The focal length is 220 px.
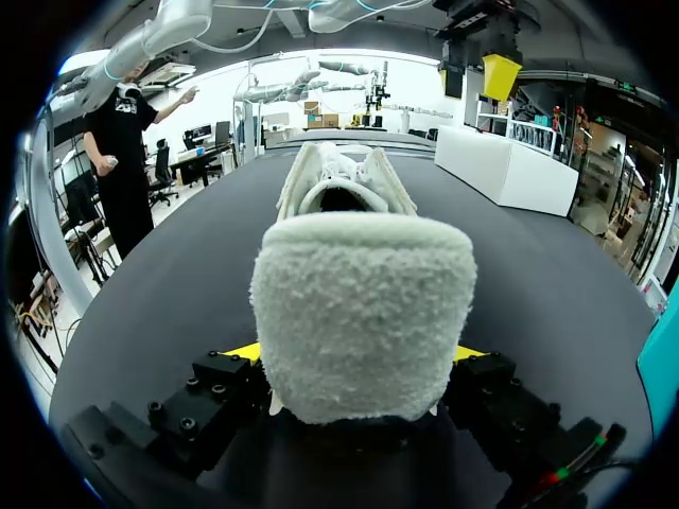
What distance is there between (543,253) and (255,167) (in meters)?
0.762

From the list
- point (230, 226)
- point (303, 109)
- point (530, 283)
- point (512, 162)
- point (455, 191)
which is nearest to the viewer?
point (530, 283)

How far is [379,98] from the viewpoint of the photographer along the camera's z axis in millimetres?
1290

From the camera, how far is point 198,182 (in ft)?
11.327

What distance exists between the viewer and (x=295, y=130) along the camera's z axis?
356.4 cm

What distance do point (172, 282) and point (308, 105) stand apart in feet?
14.012

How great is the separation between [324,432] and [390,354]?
0.032 m

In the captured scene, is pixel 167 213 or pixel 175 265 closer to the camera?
pixel 175 265

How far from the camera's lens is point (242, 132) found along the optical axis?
161.1 cm

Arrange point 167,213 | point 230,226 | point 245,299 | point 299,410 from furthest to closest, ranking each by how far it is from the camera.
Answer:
point 167,213, point 230,226, point 245,299, point 299,410

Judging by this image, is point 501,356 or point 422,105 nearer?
point 501,356

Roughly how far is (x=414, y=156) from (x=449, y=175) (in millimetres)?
275

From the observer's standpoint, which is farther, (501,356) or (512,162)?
(512,162)

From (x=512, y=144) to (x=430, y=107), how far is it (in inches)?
169.03

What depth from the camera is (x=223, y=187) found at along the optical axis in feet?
1.475

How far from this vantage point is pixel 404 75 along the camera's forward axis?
10.110 ft

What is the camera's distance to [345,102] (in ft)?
10.696

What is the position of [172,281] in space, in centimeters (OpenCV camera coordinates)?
(-19.9, 2.2, 18.1)

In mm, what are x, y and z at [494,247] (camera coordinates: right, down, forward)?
(185, -18, 254)

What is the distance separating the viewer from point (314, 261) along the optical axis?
4.6 cm

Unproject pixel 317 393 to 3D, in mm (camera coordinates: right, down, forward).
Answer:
(-10, 35, 51)

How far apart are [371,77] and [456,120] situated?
10.539 feet

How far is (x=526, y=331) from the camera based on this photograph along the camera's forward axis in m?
0.144
